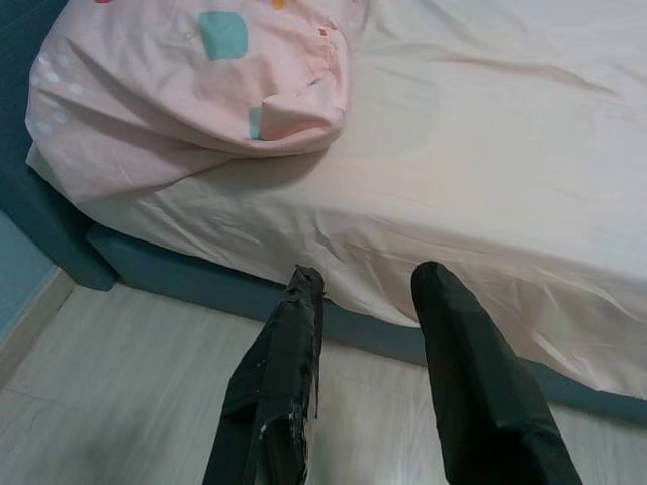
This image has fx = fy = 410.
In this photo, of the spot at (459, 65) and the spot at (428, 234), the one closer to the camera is the spot at (428, 234).
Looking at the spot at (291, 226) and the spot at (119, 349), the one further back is the spot at (119, 349).
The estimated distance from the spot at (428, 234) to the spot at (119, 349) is 27 in.
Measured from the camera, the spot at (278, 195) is 20 in away.
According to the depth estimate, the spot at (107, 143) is 20 in from the camera.
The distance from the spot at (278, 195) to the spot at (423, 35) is 16 in.
